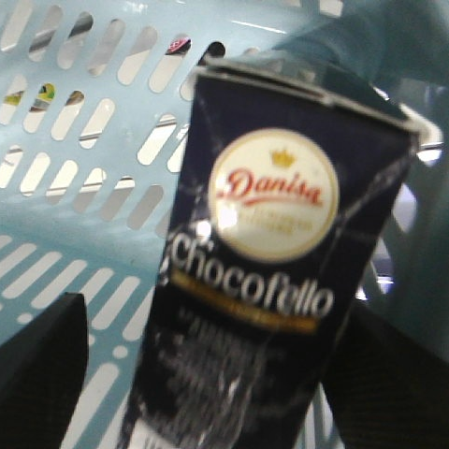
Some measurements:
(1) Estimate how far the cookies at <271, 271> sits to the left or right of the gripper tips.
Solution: 0.5 in to the right, more or less.
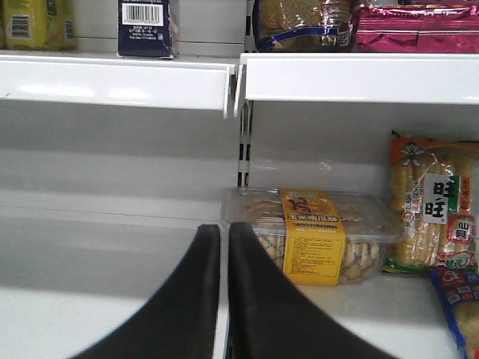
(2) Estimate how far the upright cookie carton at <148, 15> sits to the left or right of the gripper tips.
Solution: 2.1 in to the left, more or less.
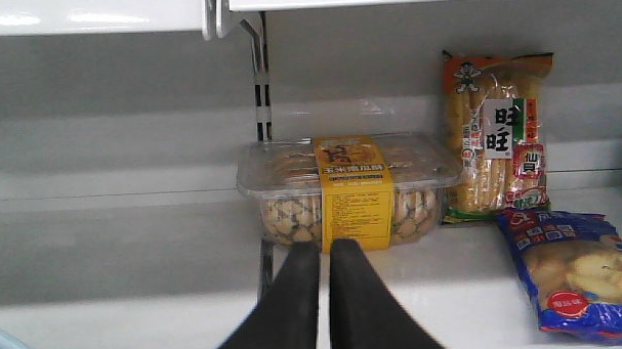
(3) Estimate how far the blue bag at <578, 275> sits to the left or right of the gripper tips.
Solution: 8.8 in to the right, more or less.
